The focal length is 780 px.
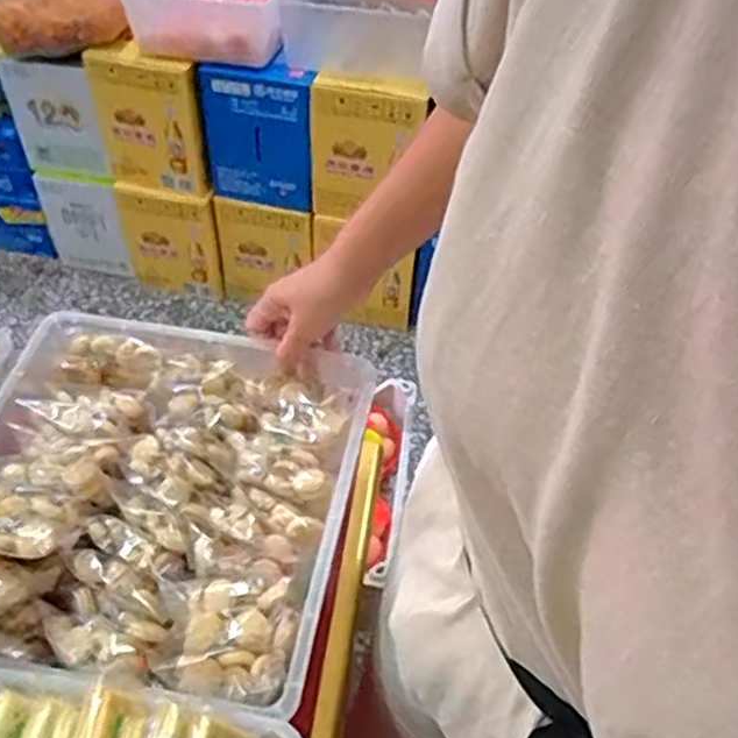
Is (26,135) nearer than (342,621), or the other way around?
(342,621)

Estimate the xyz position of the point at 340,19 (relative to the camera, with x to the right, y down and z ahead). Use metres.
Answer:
(-0.059, -0.707, 1.570)

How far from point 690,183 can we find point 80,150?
1.831 meters

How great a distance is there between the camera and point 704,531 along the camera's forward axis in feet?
0.646

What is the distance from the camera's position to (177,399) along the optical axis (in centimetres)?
63.5

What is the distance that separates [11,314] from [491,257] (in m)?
1.976

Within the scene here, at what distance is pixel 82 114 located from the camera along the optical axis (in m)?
1.740

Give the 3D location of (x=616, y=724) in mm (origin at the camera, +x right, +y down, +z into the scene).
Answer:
(79, 114, 252)

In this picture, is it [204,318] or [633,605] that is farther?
[204,318]

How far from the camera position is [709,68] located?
177 mm

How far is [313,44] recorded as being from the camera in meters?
1.557

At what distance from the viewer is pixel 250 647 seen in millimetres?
505

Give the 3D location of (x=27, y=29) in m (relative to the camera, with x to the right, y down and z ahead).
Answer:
(-0.699, -0.694, 1.566)

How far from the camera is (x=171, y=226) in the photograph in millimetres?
1799

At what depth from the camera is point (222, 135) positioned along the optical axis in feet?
5.344

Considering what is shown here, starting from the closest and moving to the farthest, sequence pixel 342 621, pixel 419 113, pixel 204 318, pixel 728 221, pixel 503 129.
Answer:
pixel 728 221 < pixel 503 129 < pixel 342 621 < pixel 419 113 < pixel 204 318

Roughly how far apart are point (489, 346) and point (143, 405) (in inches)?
17.47

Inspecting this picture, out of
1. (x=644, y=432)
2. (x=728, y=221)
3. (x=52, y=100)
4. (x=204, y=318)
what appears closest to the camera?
(x=728, y=221)

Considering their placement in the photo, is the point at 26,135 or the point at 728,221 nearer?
the point at 728,221

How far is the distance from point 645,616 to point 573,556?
31 millimetres

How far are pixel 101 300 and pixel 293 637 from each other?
1.641m

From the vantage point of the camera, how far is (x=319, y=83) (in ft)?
4.916

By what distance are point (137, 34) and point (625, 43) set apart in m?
1.552
